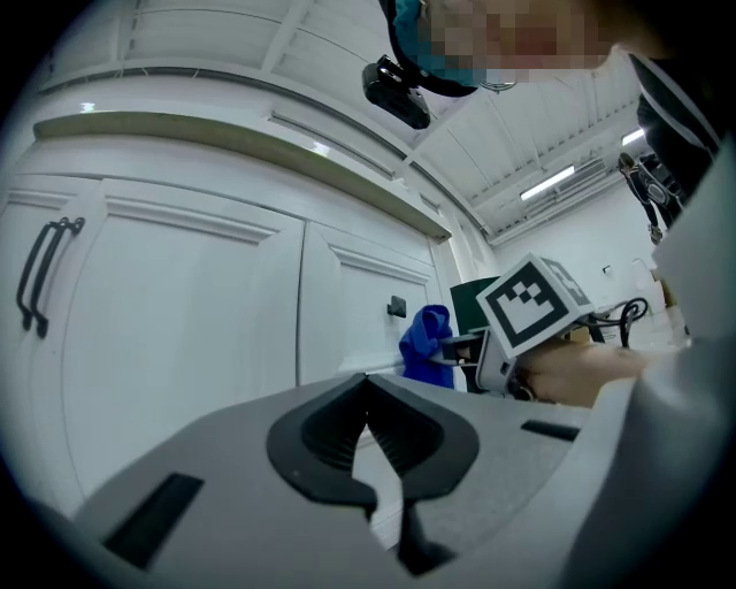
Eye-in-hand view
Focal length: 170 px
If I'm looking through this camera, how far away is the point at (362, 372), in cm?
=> The camera is 20.2 centimeters from the point at (362, 372).
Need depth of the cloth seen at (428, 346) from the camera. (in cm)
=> Its depth is about 19.6 centimeters.
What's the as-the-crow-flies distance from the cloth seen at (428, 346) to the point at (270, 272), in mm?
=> Just about 199 millimeters.
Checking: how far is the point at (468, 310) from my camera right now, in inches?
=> The point at (468, 310) sits about 23.7 inches away.
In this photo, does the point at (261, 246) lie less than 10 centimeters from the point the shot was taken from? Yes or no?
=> No.
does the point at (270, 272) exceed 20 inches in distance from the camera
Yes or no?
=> No.
